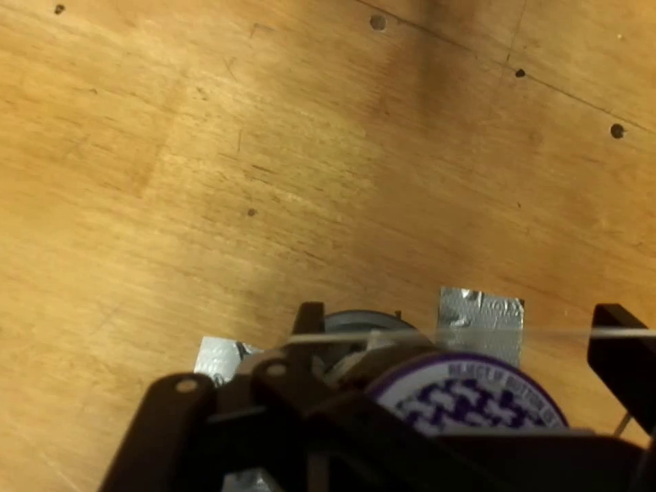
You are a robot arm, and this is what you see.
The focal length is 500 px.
Prompt: Any idea how far the spot at [478, 333] is from the spot at [3, 272], in mm? Return JSON.
Response: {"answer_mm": 230}

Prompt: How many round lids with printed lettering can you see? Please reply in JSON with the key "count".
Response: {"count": 1}

Prompt: So is the spot at [272, 285] further from the camera than 500 mm, would you say? Return JSON.
Response: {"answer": false}

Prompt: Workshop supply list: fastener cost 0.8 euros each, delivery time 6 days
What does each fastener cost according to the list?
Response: 0.8 euros

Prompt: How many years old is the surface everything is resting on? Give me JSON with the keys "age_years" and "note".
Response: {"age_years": null, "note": "The photo can't show how old the surface is."}

Prompt: Roughly how far is the spot at [90, 23] from the spot at [272, 285] in the actual scene, in mm? Return JSON.
Response: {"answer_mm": 162}

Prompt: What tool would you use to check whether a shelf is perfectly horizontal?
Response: A spirit level

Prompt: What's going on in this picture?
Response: A dark gripper is over a jar lid with a purple and white design, on a scuffed wooden surface with pieces of silver tape stuck to it.

